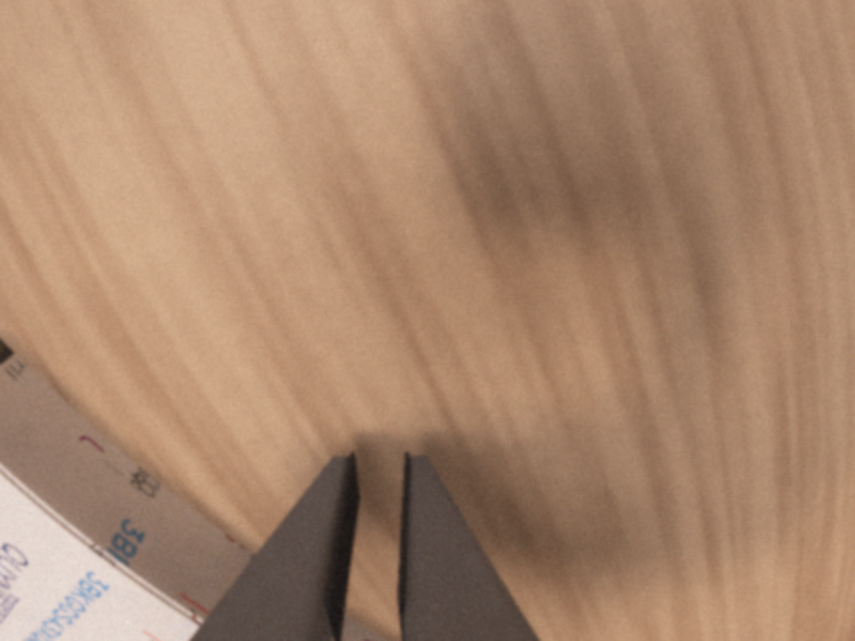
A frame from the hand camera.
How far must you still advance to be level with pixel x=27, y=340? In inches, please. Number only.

0.3

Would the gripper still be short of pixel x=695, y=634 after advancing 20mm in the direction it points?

no

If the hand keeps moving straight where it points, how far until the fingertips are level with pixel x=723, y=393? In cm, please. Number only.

0.7

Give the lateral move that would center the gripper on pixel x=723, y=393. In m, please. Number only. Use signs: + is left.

-0.065

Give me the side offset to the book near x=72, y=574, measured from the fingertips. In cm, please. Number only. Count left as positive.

+6.2

